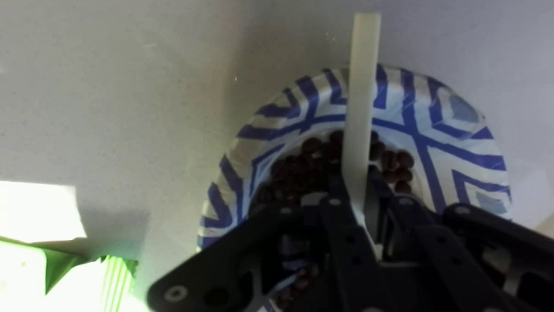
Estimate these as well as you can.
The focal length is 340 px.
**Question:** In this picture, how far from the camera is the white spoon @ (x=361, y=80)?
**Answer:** That's 14.8 cm.

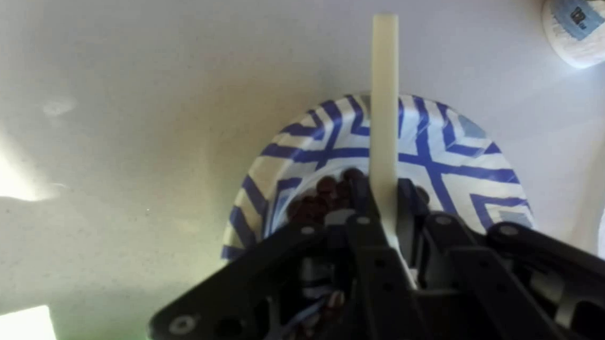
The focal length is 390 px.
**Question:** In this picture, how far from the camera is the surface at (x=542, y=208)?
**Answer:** That's 23.8 cm.

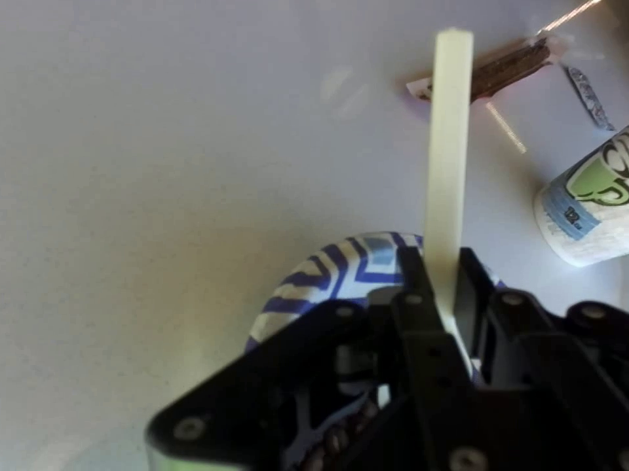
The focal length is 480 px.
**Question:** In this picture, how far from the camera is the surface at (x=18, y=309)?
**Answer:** That's 14.5 cm.

